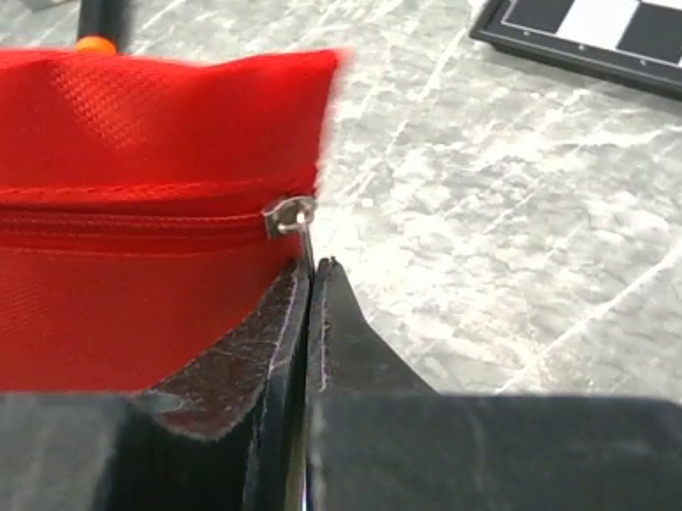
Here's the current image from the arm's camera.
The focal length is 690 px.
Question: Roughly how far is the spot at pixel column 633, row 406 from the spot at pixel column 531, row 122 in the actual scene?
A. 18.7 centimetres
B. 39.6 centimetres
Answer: B.

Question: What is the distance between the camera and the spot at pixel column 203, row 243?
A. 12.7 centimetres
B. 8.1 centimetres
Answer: A.

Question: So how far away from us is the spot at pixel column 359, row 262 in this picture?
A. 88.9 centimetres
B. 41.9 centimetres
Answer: B.

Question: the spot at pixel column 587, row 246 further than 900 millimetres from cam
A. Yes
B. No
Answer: B.

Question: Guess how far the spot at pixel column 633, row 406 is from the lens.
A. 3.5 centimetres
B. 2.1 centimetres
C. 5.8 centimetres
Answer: A.

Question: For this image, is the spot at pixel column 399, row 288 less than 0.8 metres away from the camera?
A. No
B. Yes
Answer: B.

